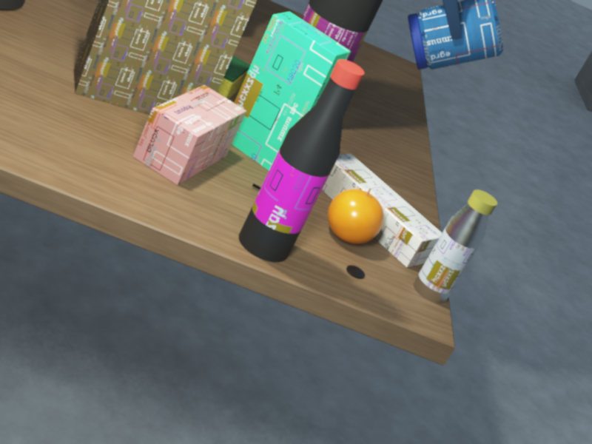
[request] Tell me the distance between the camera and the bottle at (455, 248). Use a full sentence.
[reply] From the lens, the bottle at (455, 248) is about 129 cm away.
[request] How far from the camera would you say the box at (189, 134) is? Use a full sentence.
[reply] By my estimate, the box at (189, 134) is 127 cm from the camera.
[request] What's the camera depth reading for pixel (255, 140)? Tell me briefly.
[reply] Pixel (255, 140) has a depth from the camera of 142 cm.
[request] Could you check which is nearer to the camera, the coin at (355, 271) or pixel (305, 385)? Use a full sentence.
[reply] Of the coin at (355, 271) and pixel (305, 385), the one in front from the camera's view is the coin at (355, 271).
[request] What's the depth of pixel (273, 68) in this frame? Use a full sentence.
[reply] By my estimate, pixel (273, 68) is 139 cm from the camera.
